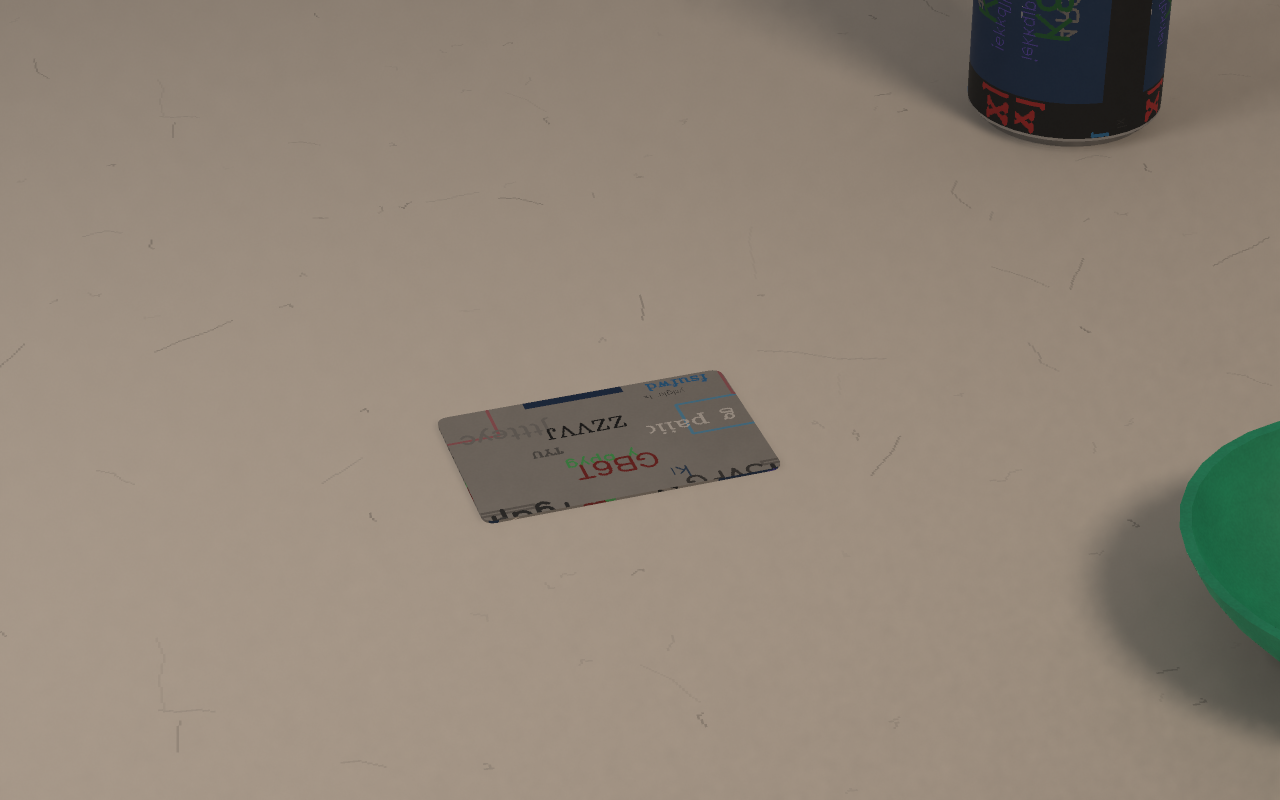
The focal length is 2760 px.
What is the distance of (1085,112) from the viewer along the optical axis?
917mm

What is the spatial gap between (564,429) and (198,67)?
0.275 m

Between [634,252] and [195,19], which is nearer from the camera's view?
[634,252]

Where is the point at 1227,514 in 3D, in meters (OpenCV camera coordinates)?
(0.152, 0.030, 0.714)

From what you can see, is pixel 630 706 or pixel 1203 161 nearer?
pixel 630 706

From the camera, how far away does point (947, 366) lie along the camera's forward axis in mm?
811

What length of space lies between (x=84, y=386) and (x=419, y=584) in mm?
143

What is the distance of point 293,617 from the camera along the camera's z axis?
2.333ft

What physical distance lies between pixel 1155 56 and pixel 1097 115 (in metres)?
0.028

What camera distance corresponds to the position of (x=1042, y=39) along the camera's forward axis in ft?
2.971

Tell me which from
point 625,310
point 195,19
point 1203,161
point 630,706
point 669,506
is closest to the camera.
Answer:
point 630,706

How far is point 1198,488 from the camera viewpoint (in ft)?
2.314

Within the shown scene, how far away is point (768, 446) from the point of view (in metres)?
0.775

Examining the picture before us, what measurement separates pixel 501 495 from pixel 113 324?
15.3 centimetres

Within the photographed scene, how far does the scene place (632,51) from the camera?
99.3cm

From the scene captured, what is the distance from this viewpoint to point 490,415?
2.590 ft

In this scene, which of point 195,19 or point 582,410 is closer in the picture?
point 582,410

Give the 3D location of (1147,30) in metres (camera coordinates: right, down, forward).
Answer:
(0.167, -0.122, 0.909)

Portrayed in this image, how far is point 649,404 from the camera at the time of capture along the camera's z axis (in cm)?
79.4

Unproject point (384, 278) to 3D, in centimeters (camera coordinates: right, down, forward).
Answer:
(-7.9, -3.8, 85.7)

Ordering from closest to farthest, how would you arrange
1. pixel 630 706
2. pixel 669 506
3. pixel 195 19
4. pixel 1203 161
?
1. pixel 630 706
2. pixel 669 506
3. pixel 1203 161
4. pixel 195 19

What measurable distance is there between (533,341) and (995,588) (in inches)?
6.95

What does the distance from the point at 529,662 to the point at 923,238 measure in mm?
246
